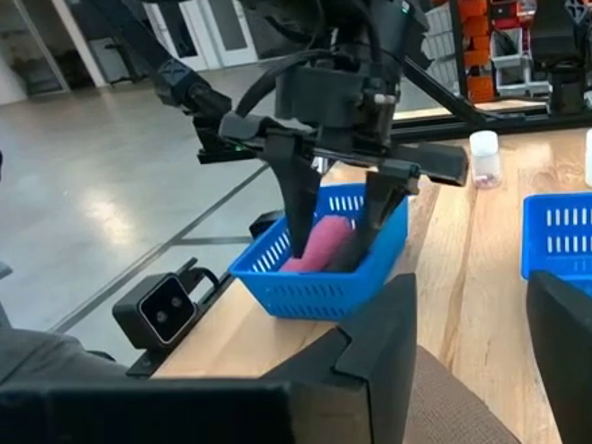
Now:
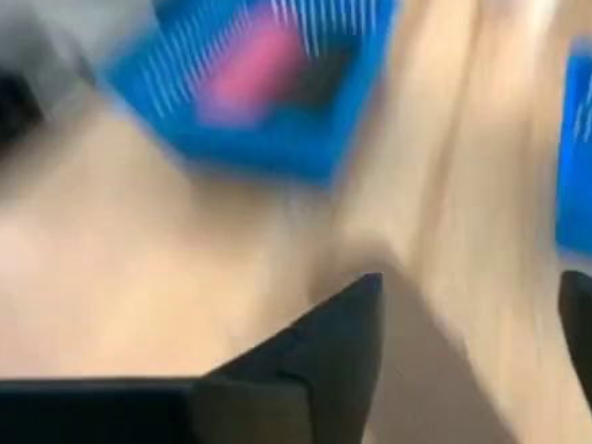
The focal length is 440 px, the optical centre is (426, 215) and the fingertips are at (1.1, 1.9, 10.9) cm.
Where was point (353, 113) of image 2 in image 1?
[387, 267]
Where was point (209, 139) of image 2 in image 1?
[284, 288]
